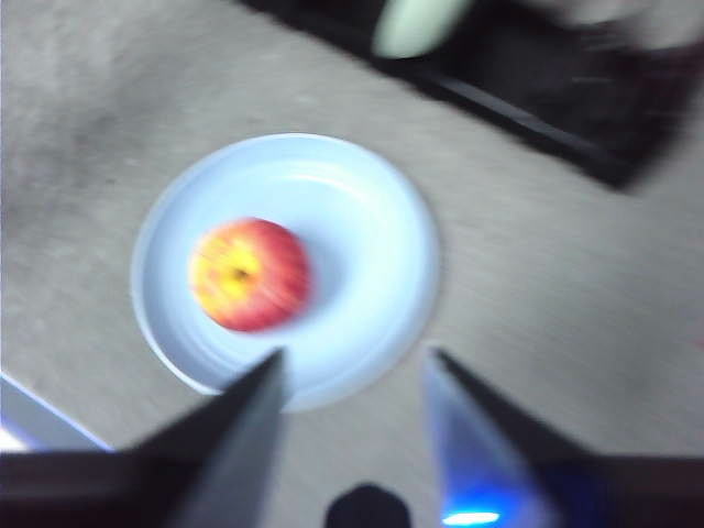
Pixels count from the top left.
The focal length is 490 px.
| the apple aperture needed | 6.9 centimeters |
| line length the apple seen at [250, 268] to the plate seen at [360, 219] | 10.9 centimeters |
